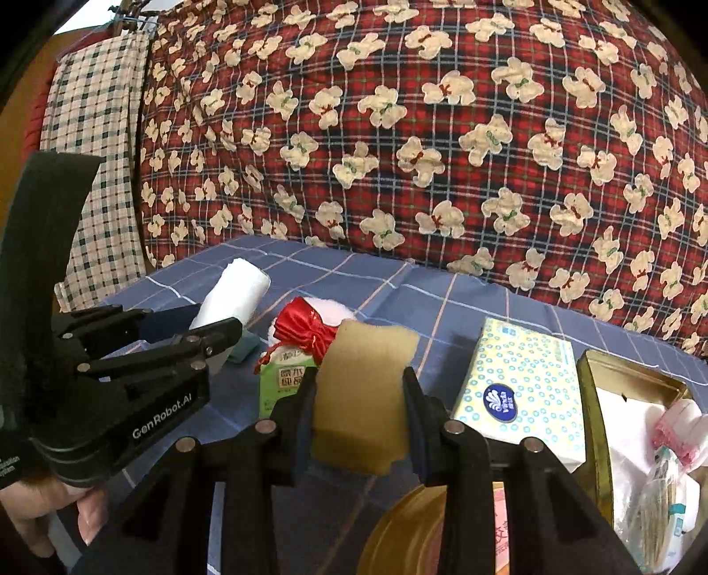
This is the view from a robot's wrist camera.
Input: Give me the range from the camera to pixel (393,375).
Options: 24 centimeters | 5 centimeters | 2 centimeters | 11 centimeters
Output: 11 centimeters
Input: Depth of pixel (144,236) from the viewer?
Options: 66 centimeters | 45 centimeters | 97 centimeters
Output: 66 centimeters
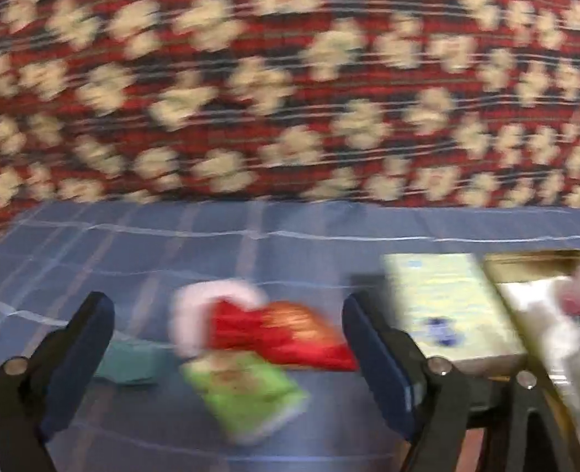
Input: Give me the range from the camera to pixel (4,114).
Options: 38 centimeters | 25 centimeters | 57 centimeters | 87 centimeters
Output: 38 centimeters
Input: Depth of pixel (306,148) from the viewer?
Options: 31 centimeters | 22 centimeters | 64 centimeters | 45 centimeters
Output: 45 centimeters
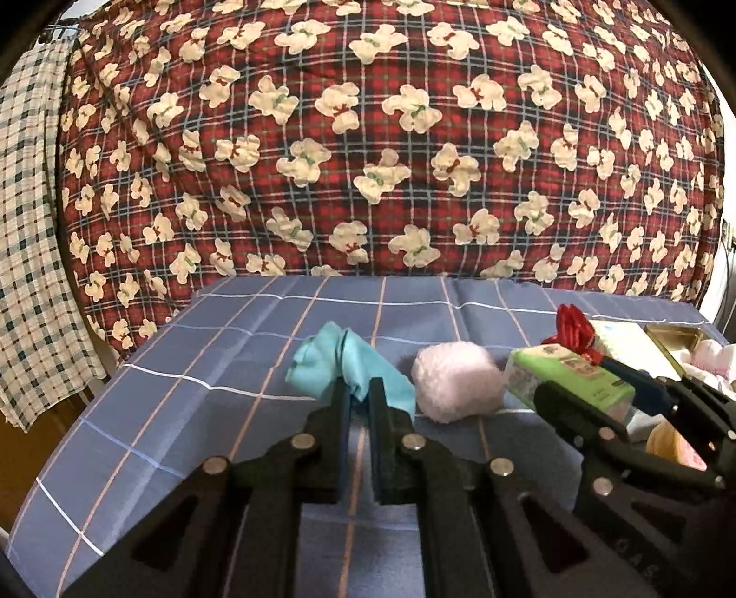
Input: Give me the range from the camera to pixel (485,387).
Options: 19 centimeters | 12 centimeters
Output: 19 centimeters
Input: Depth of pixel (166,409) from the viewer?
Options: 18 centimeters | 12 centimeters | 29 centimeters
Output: 18 centimeters
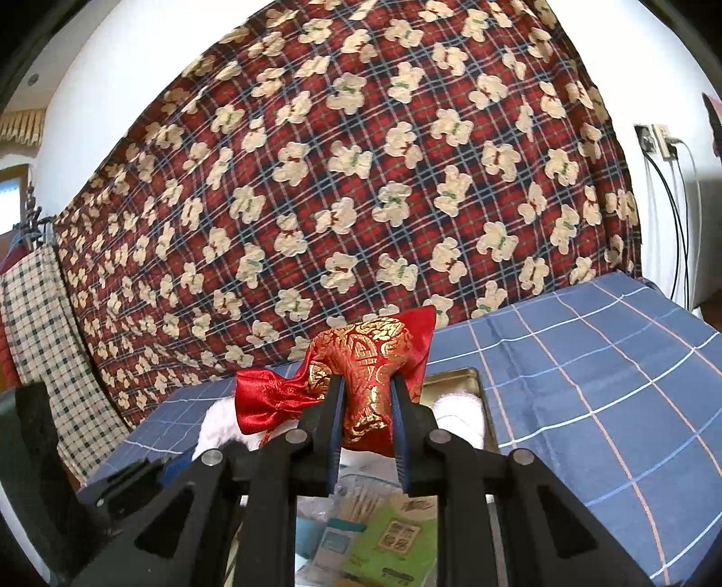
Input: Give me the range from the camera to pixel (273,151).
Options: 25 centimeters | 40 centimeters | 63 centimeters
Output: 40 centimeters
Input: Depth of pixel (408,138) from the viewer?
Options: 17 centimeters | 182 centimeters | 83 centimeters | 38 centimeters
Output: 38 centimeters
